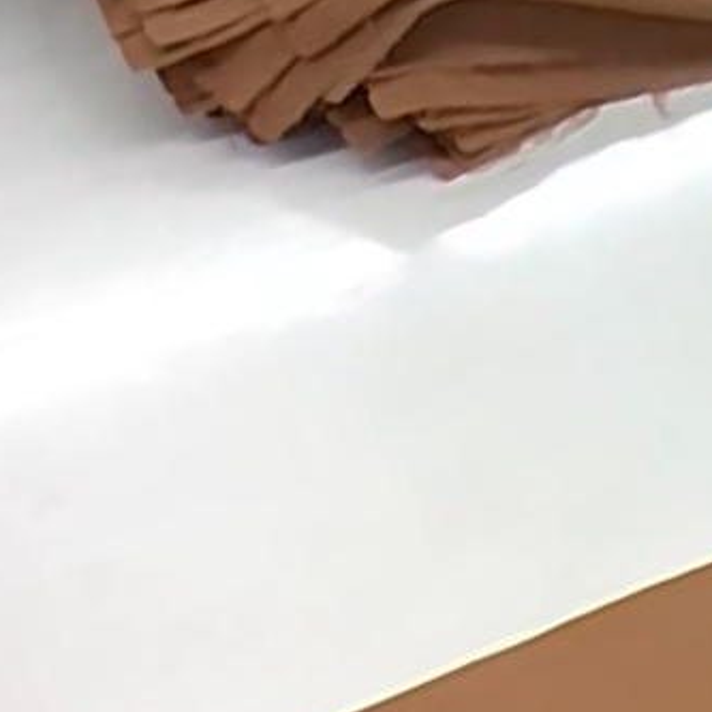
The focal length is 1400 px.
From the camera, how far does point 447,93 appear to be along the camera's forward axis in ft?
1.393

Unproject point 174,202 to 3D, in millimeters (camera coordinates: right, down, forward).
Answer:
(-56, -48, 432)

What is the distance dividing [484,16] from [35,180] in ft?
0.489

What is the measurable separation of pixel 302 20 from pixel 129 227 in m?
0.083

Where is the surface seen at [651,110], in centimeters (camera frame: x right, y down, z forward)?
(9.7, -8.1, 45.5)

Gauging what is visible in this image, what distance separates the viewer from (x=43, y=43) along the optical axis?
0.467m

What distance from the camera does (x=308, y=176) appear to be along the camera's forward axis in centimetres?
43.0

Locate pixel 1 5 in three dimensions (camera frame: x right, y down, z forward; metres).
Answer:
(-0.121, -0.120, 0.478)

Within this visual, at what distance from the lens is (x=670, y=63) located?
0.460 metres

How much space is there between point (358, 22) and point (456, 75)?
3.5cm

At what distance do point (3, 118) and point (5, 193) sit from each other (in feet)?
0.086

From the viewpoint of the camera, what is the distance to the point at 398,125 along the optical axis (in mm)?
420

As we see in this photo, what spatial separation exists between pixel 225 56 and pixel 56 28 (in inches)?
3.22

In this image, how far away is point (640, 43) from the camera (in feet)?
1.487

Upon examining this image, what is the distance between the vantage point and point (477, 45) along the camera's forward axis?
0.425 meters

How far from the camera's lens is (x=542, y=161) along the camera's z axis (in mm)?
437

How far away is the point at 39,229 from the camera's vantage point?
43.8 centimetres

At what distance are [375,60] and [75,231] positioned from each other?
107 millimetres
